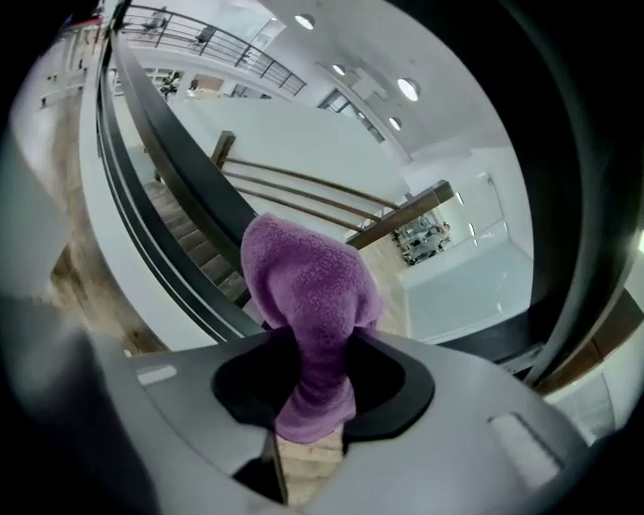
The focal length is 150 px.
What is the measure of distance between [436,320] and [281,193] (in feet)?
9.087

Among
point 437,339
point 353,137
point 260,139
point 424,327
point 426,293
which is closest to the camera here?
point 353,137

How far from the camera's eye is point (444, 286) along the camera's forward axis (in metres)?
2.185

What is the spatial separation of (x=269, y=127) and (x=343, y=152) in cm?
87.3

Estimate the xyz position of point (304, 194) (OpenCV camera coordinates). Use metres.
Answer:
(-0.210, -0.597, 1.518)

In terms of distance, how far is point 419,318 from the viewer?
6.979ft

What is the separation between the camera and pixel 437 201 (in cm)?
111.4

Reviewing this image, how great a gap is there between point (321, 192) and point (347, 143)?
0.535 metres

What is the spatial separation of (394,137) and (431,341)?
256.16 inches

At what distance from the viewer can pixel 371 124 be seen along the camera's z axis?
5.081m

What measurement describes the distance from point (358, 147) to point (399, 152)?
18.632 ft

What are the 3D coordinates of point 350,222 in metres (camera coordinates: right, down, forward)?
(0.275, -0.305, 1.565)

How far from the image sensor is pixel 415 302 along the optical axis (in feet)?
7.965

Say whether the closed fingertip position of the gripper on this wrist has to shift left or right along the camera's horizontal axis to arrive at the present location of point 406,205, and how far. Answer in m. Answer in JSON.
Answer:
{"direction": "right", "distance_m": 0.712}

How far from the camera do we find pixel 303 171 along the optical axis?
1431mm

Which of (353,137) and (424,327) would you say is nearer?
(353,137)

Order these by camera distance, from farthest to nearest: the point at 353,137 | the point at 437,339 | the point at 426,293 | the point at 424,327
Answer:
the point at 426,293, the point at 424,327, the point at 437,339, the point at 353,137

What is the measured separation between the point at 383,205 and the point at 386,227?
0.210 m

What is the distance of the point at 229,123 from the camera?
1358mm

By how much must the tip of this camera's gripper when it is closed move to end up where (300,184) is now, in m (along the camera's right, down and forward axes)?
(-0.247, -0.761, 1.401)

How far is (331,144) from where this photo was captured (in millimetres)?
1229

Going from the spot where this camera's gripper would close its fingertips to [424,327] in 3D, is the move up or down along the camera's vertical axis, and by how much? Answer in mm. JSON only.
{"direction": "down", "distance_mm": 1107}

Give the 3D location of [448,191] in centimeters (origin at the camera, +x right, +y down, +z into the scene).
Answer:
(108.6, -52.8, 106.0)

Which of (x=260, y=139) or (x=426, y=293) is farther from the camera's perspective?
(x=426, y=293)

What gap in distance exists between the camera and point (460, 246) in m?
2.140

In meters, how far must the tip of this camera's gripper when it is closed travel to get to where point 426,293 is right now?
3.016

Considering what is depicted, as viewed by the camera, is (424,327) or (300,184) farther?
(424,327)
